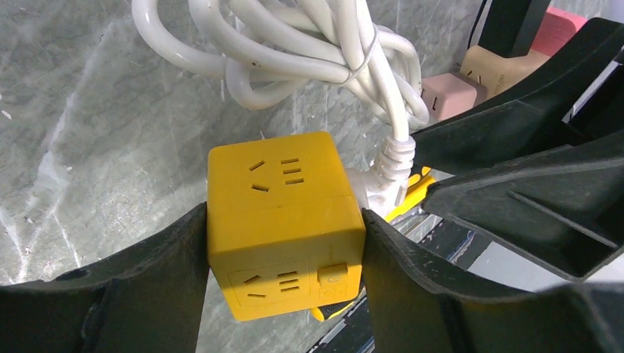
range to pixel <298, 174> - 14.1 cm
farther of pixel <397, 155> and pixel <78, 149> - pixel <78, 149>
distance camera to pixel <10, 310> - 4.6 cm
camera-to-pixel <544, 123> distance - 18.7 cm
pixel <10, 310> to pixel <397, 155> straight line - 12.9 cm
distance camera to pixel <231, 170> - 14.4 cm
